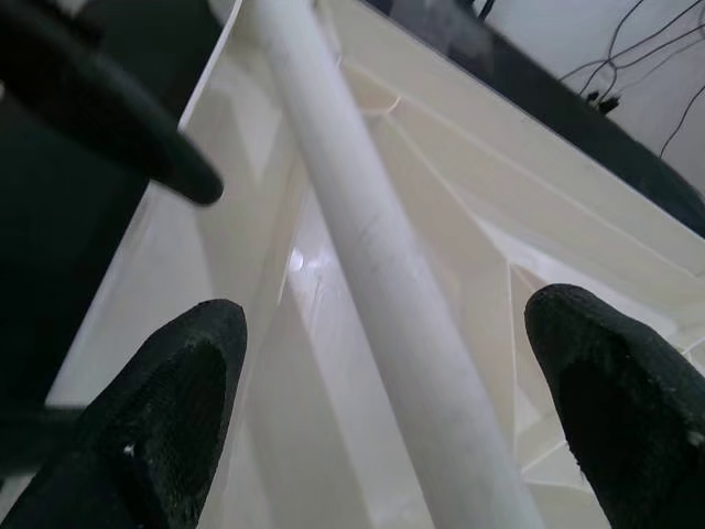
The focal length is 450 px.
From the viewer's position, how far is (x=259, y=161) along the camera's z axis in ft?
0.644

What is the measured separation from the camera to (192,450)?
72 millimetres

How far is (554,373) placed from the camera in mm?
88

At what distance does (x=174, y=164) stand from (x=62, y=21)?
4.1 cm

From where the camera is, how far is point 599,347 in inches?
2.92

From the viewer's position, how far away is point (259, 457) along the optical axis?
0.157 metres

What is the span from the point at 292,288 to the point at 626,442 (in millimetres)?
135

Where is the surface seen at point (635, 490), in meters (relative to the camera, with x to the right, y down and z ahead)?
(0.042, 0.034, 0.066)

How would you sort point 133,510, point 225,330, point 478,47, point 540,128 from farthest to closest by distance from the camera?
point 478,47
point 540,128
point 225,330
point 133,510

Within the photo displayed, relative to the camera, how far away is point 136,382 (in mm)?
65

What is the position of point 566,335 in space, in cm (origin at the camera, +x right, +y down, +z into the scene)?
(4.0, 1.4, 8.4)

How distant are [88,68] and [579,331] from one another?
0.121 m

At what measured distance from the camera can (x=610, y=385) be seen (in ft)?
0.233

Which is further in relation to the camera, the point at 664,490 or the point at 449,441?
the point at 449,441

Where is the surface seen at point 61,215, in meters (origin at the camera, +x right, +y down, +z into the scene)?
(-0.109, -0.017, 0.166)

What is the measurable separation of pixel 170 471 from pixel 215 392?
18 millimetres

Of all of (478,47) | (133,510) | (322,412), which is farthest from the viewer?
(478,47)

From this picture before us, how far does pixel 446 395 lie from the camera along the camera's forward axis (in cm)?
9.3

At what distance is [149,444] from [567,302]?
0.248 ft

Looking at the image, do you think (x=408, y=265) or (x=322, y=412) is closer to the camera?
(x=408, y=265)

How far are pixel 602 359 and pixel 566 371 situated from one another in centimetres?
1.1

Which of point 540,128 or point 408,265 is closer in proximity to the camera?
point 408,265

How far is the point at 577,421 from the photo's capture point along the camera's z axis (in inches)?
3.14
